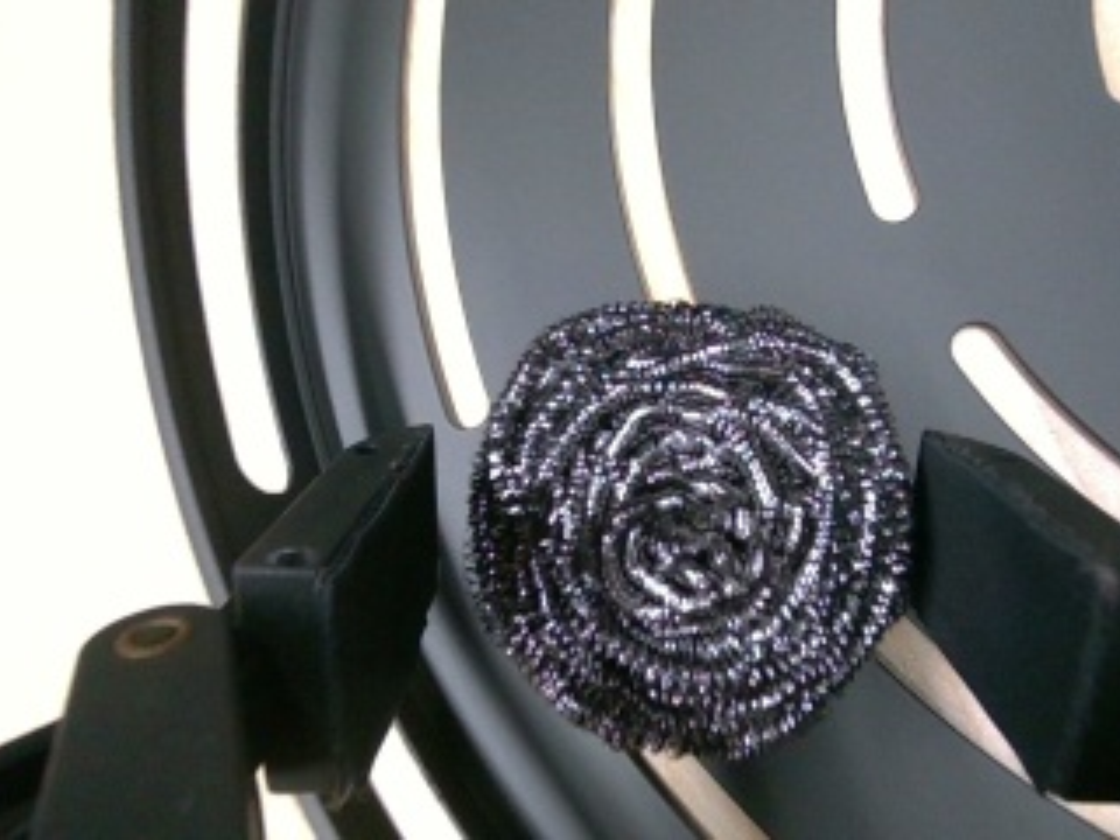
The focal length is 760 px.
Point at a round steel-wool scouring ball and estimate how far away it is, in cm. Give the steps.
Pixel: (687, 488)
Opposite edges: (689, 306), (689, 750)
Size in the image = 750 − 306 = 444 px
True size ≈ 4.5 cm
Depth = focal length × true size / size in the image = 760 × 4.5 / 444 = 7.7 cm
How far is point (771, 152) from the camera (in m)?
0.132
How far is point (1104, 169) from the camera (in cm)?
12.2
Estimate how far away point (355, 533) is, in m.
0.072
